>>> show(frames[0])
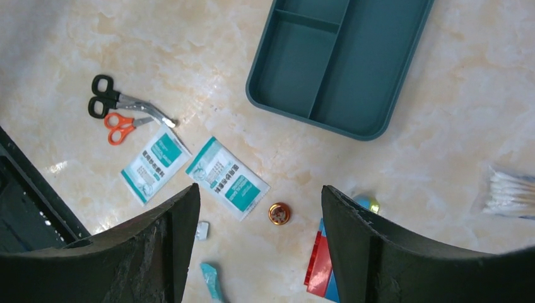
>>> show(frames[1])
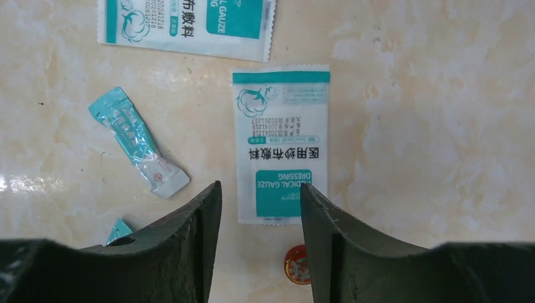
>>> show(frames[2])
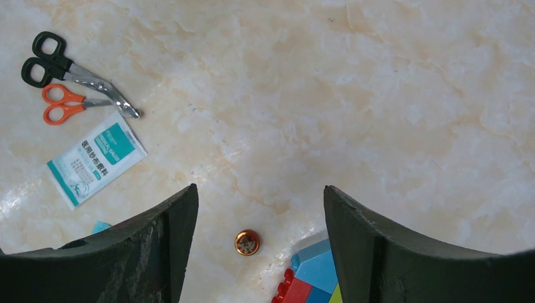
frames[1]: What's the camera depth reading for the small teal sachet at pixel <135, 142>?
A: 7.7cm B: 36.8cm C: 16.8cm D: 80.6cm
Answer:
C
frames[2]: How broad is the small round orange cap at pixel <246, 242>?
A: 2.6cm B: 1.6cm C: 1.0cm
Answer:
A
